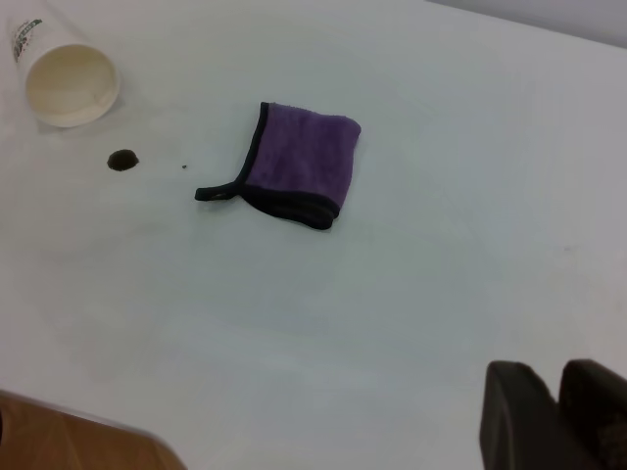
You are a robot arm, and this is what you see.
Need depth of the point at (254,35) from the camera. Approximately 683 millimeters
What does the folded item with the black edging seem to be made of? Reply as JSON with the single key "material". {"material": "fabric"}
Estimate the distance between the camera and the point at (312,343). Approximately 491 millimeters
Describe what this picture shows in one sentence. A white table holds a folded purple cloth with black edging, a tipped-over white cup and a dark spill, with part of a black gripper visible in the bottom right corner.
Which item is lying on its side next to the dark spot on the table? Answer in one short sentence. A white cup is lying on its side next to the dark spot.
What's the camera depth reading for the rag @ (299,166)? Approximately 572 millimeters
